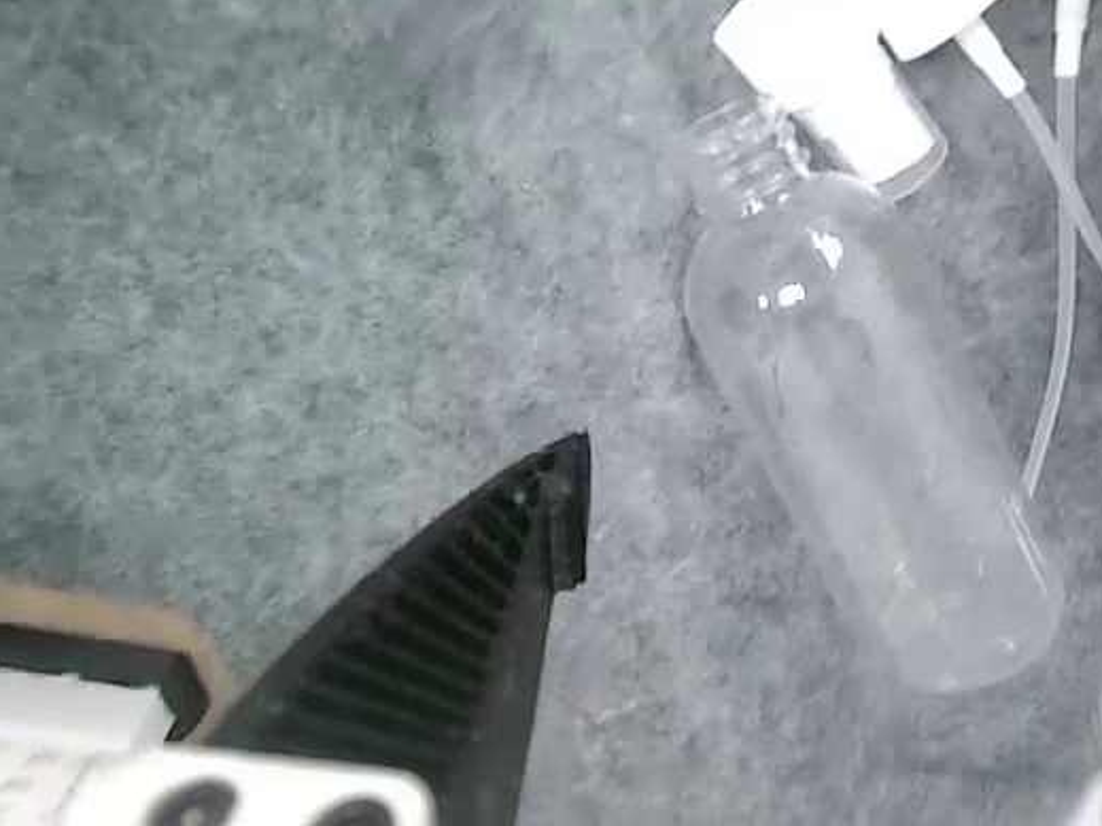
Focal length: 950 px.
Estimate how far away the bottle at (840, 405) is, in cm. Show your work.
True span ≈ 4.7 cm
Endpoints: (757, 447), (956, 348)
Span in pixels = √((956 − 757)² + (447 − 348)²) = 222 px
Distance from the camera = focal length × true span / span in pixels = 950 × 4.7 / 222 = 20.1 cm
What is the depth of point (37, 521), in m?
0.186
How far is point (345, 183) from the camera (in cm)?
17.4
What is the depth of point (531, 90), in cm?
17.3
